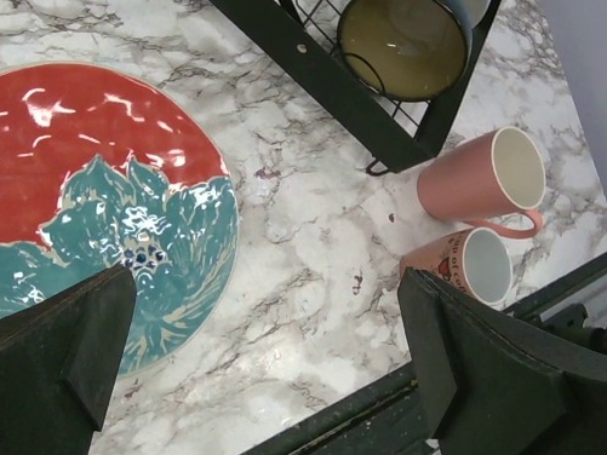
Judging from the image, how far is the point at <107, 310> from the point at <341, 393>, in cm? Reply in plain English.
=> The straight-line distance between the point at <107, 310> and the point at <341, 393> is 32.7 centimetres.
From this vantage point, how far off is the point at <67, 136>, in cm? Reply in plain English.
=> From the viewpoint of this photo, the point at <67, 136> is 32.0 centimetres away.
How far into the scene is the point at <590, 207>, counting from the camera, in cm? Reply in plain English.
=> The point at <590, 207> sits 71.8 centimetres from the camera.
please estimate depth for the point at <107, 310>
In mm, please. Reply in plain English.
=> In this image, the depth of the point at <107, 310> is roughly 130 millimetres.
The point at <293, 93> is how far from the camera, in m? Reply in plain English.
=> Measured from the camera, the point at <293, 93> is 0.452 metres away.
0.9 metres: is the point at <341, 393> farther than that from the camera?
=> nope
